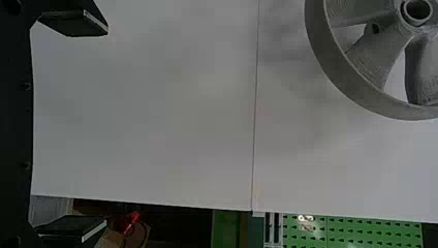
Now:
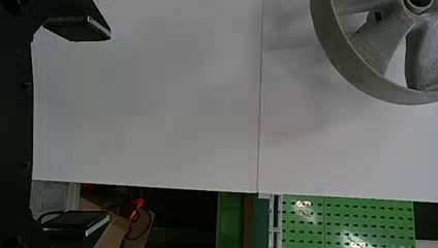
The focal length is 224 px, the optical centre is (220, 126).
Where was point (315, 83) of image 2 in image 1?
[312, 96]
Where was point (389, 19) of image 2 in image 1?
[387, 31]
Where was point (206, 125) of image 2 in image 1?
[199, 139]
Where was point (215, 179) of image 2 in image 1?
[207, 195]
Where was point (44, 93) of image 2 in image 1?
[36, 105]
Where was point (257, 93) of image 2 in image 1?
[252, 106]
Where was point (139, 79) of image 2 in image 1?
[132, 91]
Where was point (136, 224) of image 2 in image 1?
[132, 237]
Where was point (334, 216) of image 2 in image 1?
[338, 231]
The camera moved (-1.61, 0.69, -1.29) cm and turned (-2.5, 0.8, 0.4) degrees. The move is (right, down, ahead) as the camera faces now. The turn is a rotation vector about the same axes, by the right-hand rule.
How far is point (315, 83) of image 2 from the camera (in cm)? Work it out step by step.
Same point in image 1: (312, 96)
Lens distortion: small
Without the rotation = (312, 96) rotated by (2.5, -0.8, -0.4) degrees = (309, 86)
Parallax in x = 309 - 315 = -6 px, too small to triangulate
Depth by eye ~ 41.5 cm
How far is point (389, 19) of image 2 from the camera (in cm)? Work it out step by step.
Same point in image 1: (387, 31)
Lens distortion: small
Without the rotation = (387, 31) rotated by (2.5, -0.8, -0.4) degrees = (385, 19)
Parallax in x = 385 - 389 = -4 px, too small to triangulate
Depth by eye ~ 31.1 cm
